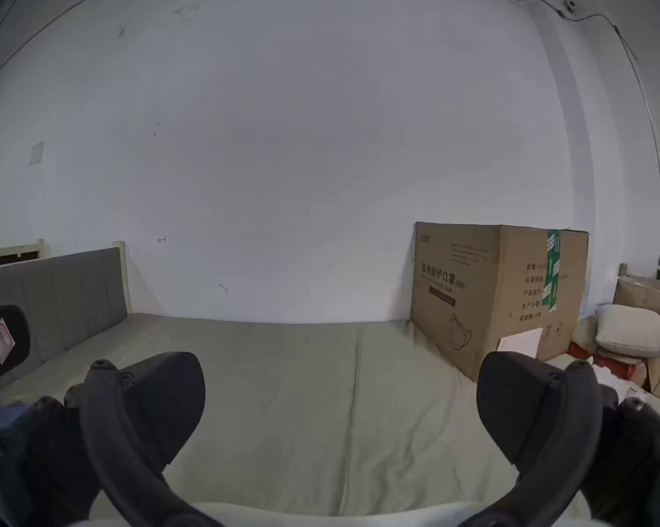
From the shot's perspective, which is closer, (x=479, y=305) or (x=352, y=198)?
(x=479, y=305)

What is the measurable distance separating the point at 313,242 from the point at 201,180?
0.615m

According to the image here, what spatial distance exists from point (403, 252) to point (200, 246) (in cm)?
98.3

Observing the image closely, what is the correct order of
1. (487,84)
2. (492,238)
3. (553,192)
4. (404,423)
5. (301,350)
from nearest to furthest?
(404,423) < (492,238) < (301,350) < (487,84) < (553,192)

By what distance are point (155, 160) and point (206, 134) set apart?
12.19 inches

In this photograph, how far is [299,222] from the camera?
111.7 centimetres

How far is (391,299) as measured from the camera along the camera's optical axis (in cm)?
121.7

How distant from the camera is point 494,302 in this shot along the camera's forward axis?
61.4 cm

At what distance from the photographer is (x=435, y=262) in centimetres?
98.5

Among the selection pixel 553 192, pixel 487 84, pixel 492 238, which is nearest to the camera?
pixel 492 238

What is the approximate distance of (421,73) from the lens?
3.296 ft

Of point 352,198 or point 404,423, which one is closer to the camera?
point 404,423

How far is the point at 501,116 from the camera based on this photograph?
3.521 ft

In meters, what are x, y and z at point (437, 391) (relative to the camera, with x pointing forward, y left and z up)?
(0.638, -0.311, -0.386)

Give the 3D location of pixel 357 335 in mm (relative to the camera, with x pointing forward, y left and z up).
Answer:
(1057, -115, -315)

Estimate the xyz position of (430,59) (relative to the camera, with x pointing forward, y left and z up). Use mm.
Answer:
(988, -551, 1105)

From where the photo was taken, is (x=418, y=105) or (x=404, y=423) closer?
(x=404, y=423)

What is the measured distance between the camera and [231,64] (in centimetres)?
93.9

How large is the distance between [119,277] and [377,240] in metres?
1.341

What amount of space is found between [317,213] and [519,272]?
843 mm

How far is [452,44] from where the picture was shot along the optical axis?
968mm

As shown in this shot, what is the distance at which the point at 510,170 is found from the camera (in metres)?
1.143

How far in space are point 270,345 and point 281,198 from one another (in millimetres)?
634
